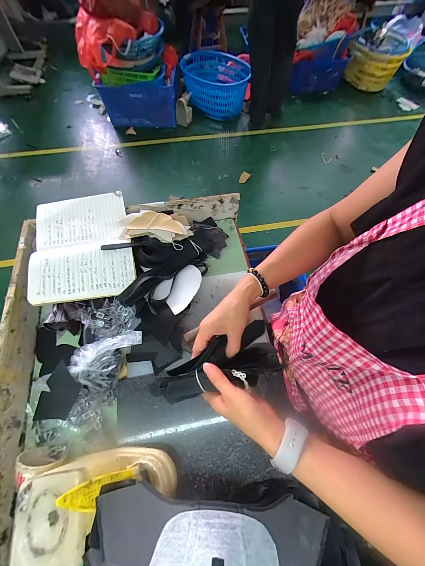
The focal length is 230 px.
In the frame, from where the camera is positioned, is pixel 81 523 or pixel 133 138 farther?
pixel 133 138

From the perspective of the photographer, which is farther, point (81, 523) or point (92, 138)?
point (92, 138)

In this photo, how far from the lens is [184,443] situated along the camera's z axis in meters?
0.41

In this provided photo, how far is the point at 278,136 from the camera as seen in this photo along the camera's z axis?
2.30 meters

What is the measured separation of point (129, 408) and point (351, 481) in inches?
14.49

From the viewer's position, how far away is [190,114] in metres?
2.25

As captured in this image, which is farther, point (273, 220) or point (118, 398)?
point (273, 220)

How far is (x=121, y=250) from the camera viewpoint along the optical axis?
537mm

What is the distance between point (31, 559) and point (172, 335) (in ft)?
1.11

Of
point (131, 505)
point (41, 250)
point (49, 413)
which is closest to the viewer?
point (131, 505)

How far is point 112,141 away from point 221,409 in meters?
2.53

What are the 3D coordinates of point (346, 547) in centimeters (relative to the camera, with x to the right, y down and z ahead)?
(19.7, 38.8, 33.6)

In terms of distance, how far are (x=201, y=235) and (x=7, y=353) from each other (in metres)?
0.48

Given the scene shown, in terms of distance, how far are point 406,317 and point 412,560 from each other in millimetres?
228

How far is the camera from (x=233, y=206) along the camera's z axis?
65.1 centimetres

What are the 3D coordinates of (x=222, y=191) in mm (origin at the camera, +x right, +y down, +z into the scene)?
(90, -817, 2030)

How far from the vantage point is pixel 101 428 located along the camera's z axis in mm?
435

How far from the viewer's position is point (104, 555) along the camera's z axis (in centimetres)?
27.2

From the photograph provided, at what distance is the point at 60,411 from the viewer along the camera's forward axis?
0.44 m

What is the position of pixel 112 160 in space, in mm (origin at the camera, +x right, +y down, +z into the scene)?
(-887, -1092, 2036)

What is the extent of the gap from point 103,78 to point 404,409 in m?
2.60

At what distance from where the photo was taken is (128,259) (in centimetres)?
53.6

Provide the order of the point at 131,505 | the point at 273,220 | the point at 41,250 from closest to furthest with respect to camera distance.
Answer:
the point at 131,505 < the point at 41,250 < the point at 273,220
